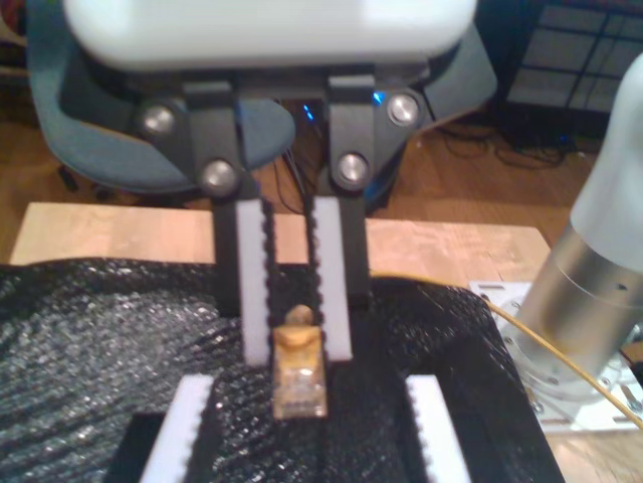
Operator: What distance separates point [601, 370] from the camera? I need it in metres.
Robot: 0.579 metres.
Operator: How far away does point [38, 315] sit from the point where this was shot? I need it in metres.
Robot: 0.449 metres.
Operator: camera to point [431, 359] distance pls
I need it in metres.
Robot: 0.487 metres.
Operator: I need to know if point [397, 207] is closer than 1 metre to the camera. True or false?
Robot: False.
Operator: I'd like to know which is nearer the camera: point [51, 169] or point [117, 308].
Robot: Point [117, 308].
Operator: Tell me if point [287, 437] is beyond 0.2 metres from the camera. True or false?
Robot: True.
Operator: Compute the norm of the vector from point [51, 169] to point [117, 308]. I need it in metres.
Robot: 1.567 metres.
